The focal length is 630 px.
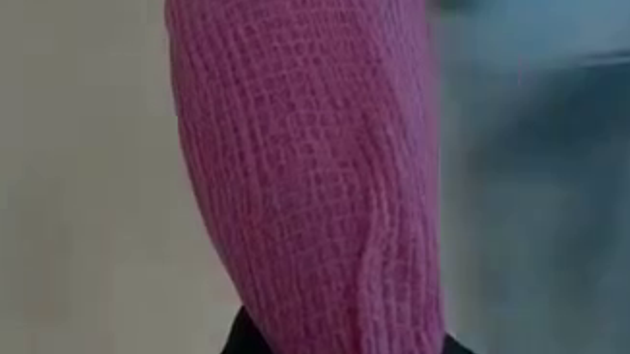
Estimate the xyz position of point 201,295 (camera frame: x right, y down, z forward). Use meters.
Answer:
(-0.051, 0.053, 0.277)

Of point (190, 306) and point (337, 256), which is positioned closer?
point (337, 256)

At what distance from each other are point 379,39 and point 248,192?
0.03m

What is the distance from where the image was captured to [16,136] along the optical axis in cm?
24.5

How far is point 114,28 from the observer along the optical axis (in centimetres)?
29.3

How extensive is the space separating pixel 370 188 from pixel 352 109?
0.041 feet

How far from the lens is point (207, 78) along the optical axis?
0.314 feet

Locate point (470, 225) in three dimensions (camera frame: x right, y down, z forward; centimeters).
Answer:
(10.5, 3.4, 43.3)

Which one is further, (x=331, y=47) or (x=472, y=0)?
(x=472, y=0)

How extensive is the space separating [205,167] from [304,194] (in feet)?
0.06

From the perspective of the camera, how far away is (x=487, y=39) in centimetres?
49.0

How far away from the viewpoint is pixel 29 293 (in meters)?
0.23

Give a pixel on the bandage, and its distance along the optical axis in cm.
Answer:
[310,159], 8.9 cm

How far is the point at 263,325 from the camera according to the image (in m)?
0.08

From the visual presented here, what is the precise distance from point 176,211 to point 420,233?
8.24 inches

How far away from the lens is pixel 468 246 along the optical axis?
423 mm

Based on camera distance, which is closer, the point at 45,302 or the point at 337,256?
the point at 337,256

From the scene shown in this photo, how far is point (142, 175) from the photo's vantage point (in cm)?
27.7
